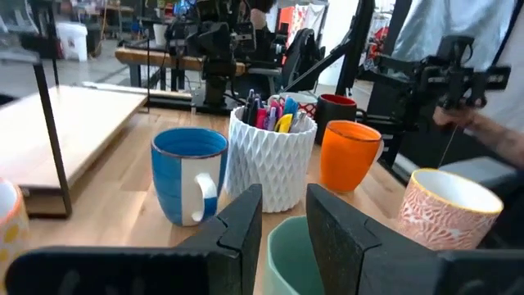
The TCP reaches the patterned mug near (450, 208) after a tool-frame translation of 17.3 centimetres right, 8.7 centimetres down and 12.7 centimetres forward.
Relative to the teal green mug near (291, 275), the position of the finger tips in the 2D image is higher.
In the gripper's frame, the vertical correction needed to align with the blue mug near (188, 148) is 6.1 centimetres down.
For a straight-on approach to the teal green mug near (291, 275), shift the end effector 1.2 centimetres right and 10.8 centimetres down.
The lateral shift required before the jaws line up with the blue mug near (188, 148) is 10.9 centimetres left.
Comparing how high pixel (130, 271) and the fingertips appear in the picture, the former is lower.
